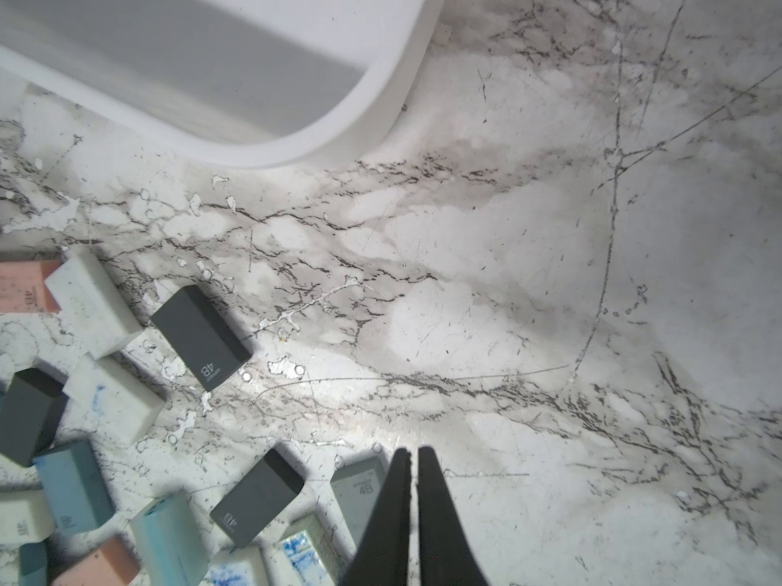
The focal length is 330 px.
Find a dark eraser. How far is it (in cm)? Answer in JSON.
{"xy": [188, 320], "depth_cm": 15.9}
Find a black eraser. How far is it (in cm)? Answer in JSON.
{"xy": [34, 399], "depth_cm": 17.1}
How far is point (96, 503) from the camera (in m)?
0.18
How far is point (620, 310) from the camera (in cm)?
14.9
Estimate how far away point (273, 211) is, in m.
0.16
